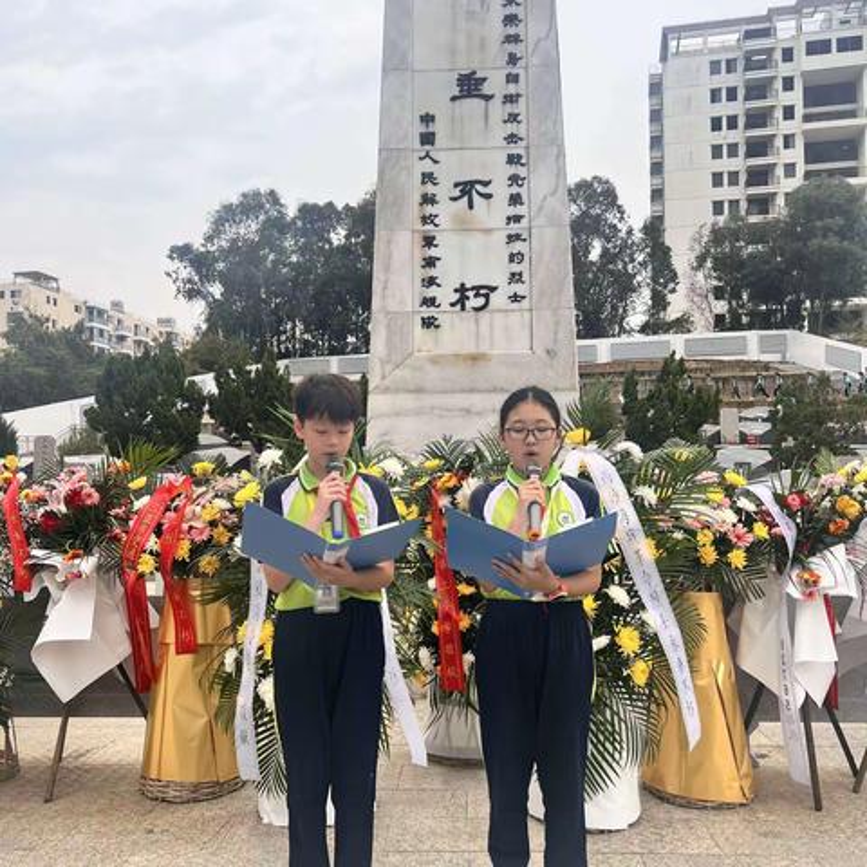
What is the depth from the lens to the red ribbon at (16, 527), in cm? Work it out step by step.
Edges: (9, 480), (24, 593)
Physical size across the view ≈ 36.7 cm
Size in pixels = √((24 - 9)² + (593 - 480)²) = 114 px
Focal length ≈ 890 px
Depth = focal length · physical size / size in pixels = 890 · 36.7 / 114 = 286.5 cm
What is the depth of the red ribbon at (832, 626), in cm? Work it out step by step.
Edges: (829, 595), (833, 709)
Physical size across the view ≈ 38.4 cm
Size in pixels = √((833 - 829)² + (709 - 595)²) = 114 px
Depth = focal length · physical size / size in pixels = 890 · 38.4 / 114 = 299.8 cm
